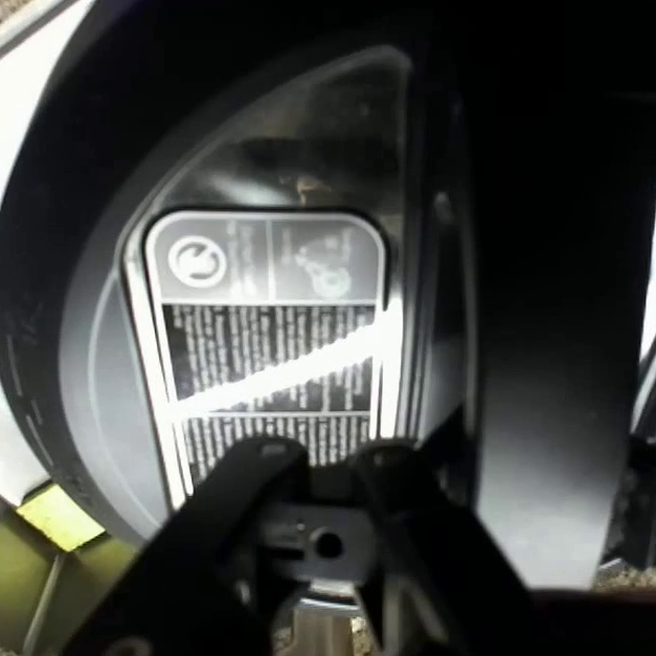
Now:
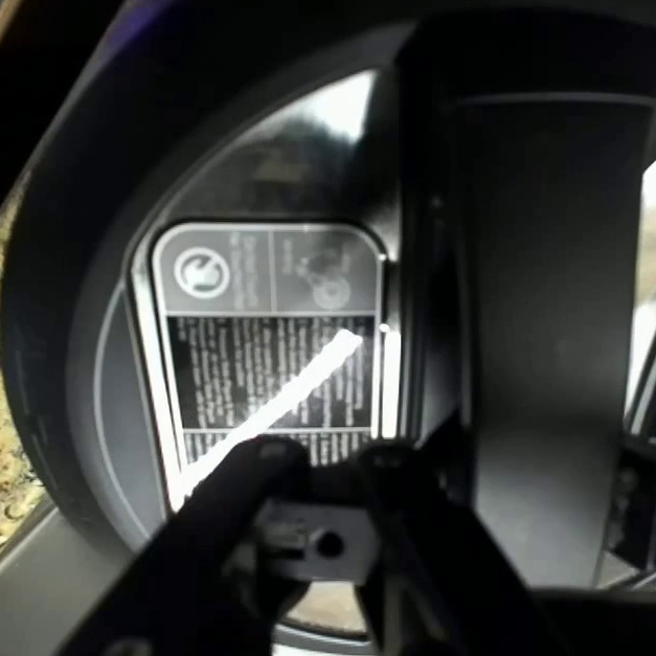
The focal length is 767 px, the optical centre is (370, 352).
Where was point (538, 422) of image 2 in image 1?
moved
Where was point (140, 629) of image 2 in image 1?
on the gripper
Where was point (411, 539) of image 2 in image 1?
on the gripper
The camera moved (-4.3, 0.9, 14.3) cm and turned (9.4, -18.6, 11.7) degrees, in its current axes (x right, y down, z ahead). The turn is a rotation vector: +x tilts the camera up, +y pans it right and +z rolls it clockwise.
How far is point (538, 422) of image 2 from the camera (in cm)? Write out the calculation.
Same point in image 1: it moved, so can't triangulate
Depth by eye ≈ 13.6 cm
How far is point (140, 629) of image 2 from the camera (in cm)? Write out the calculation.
Same point in image 1: it moves with the camera, so can't triangulate
Depth by eye ≈ 8.6 cm
